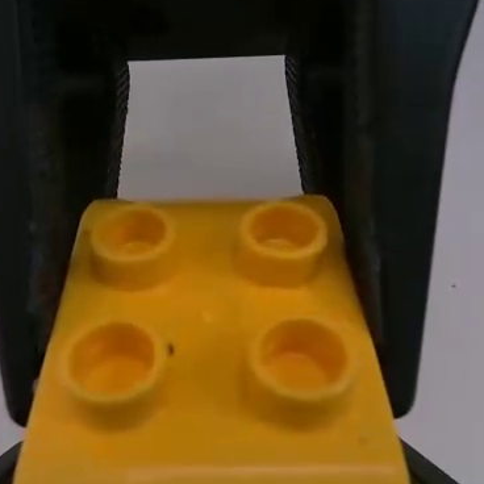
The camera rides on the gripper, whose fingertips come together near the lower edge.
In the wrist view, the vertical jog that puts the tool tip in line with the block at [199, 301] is 4.2 centimetres up.
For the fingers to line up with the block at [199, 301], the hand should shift 0.1 centimetres to the left.
